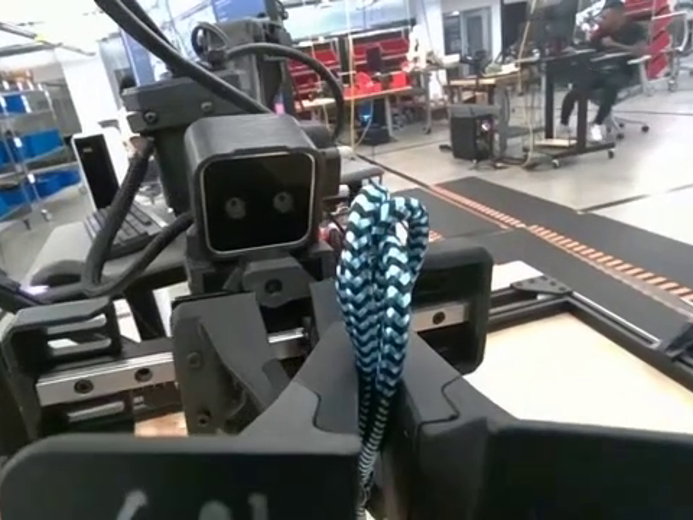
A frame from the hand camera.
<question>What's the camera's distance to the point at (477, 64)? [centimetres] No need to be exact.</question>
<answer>Looks like 533 centimetres.</answer>
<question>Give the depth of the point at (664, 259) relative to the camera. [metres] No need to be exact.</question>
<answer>It's 2.70 metres away.</answer>
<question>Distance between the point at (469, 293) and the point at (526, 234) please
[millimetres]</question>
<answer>approx 3312 millimetres</answer>
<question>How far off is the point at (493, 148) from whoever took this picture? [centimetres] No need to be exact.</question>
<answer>Close to 539 centimetres.</answer>
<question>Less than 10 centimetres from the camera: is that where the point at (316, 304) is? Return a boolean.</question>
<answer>false</answer>
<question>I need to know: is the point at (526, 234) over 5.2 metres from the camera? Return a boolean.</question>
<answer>false</answer>
